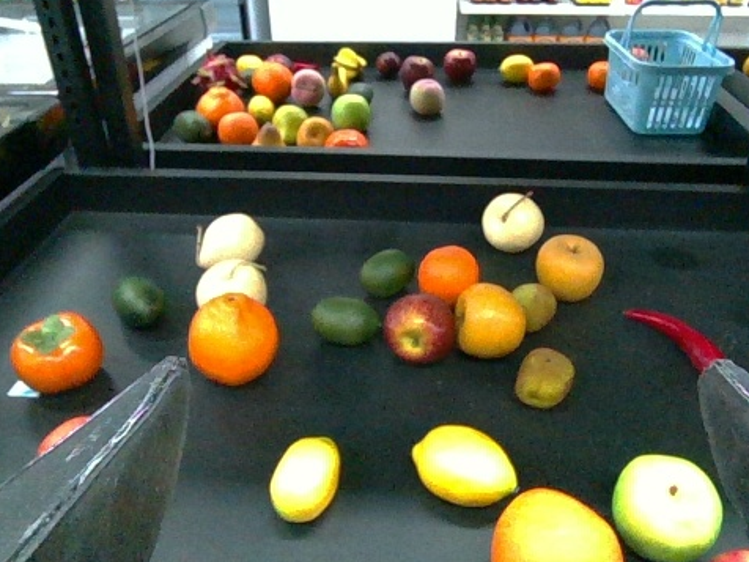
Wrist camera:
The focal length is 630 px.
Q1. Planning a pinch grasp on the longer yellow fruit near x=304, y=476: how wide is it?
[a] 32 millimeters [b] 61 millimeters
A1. b

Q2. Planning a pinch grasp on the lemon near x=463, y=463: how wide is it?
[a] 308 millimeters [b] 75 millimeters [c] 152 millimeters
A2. b

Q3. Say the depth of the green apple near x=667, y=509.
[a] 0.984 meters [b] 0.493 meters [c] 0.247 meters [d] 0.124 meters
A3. b

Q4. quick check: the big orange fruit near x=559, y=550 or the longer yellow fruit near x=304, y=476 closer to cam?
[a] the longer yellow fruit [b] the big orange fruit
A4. b

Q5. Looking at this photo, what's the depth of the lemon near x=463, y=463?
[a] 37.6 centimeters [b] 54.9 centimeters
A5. b

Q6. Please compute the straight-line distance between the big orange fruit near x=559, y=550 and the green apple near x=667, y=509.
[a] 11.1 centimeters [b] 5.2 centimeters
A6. a

